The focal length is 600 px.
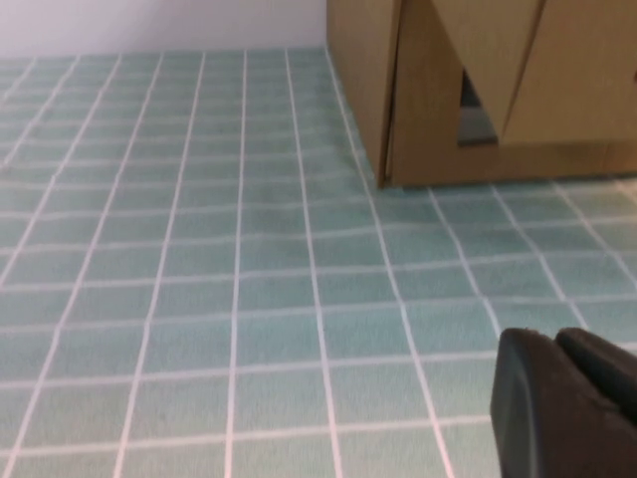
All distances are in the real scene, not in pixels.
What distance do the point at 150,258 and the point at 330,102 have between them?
279 millimetres

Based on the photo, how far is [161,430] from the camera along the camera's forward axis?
279mm

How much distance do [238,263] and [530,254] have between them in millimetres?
184

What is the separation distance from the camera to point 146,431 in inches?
10.96

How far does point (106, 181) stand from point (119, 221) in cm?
6.1

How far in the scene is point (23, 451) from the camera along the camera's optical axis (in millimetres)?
271

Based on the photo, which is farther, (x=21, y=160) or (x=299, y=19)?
(x=299, y=19)

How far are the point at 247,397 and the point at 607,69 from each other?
21.0 cm

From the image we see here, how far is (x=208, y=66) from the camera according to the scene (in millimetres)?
676

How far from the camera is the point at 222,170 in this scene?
0.480 metres

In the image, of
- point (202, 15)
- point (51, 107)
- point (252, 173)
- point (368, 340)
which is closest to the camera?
point (368, 340)

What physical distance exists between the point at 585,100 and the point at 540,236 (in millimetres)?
176

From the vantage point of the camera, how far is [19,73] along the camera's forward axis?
662mm

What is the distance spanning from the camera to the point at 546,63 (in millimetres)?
227

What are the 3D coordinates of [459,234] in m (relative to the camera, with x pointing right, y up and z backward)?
(0.097, 0.007, -0.404)

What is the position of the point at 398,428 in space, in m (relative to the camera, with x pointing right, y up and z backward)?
(0.039, -0.084, -0.278)

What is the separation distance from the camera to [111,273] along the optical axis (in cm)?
37.4

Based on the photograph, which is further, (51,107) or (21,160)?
(51,107)

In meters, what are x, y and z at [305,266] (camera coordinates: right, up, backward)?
(-0.006, -0.013, -0.377)

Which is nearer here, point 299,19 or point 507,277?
point 507,277

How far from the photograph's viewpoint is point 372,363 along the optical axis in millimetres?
310

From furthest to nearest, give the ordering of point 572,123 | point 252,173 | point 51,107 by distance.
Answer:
1. point 51,107
2. point 252,173
3. point 572,123

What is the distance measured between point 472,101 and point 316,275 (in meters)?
0.164
